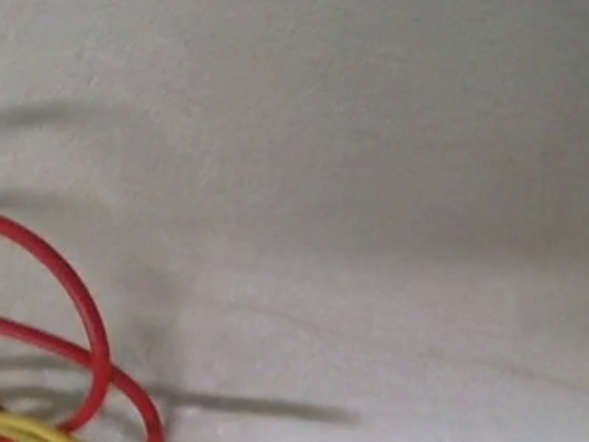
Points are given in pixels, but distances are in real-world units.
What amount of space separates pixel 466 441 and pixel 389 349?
0.83 inches

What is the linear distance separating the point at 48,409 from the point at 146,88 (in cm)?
7.4

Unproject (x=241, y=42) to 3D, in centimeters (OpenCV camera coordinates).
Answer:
(-0.9, -3.0, 13.9)

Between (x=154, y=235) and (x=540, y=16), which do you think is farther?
(x=154, y=235)

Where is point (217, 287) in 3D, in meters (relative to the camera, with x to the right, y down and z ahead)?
(-0.014, 0.013, 0.148)

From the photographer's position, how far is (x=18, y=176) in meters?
0.16

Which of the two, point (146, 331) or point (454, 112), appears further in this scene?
point (146, 331)

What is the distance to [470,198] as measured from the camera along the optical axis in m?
0.13

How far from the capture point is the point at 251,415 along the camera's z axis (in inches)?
5.90

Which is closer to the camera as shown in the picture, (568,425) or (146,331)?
(568,425)

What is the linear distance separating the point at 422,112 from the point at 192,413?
0.07m

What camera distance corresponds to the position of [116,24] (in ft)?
0.48

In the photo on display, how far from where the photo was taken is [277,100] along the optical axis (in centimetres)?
13.8

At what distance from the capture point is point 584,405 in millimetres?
125

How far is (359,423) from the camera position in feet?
0.46

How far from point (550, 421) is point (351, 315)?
0.04 meters

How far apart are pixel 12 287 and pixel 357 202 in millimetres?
80

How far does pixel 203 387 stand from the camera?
6.03 inches

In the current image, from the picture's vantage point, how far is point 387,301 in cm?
13.6

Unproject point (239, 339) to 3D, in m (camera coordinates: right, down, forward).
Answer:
(-0.010, 0.023, 0.148)
